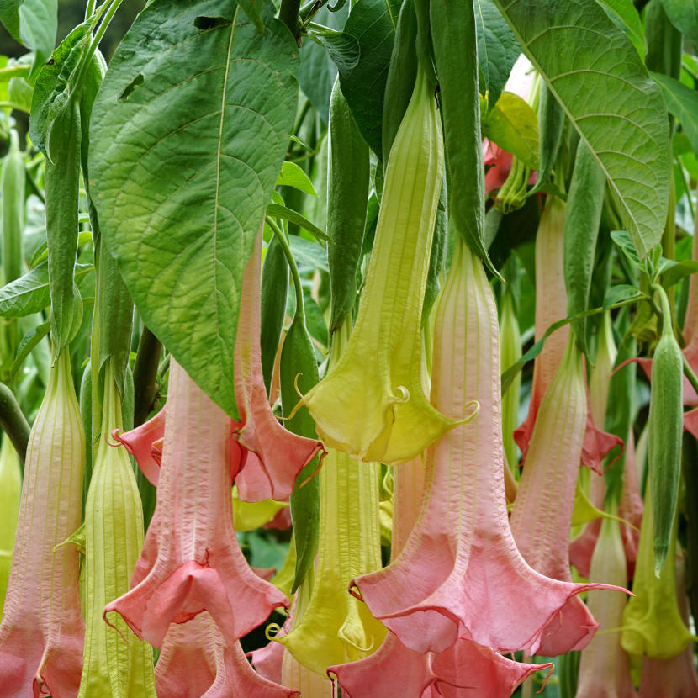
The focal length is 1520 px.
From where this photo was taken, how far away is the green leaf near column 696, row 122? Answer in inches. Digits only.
38.7
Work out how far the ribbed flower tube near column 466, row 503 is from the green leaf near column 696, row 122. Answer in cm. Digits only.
37.8
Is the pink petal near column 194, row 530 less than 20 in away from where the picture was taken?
no
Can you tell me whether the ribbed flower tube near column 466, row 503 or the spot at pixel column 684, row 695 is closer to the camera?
ribbed flower tube near column 466, row 503
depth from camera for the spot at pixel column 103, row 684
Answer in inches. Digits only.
29.7
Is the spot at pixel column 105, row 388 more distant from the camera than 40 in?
no
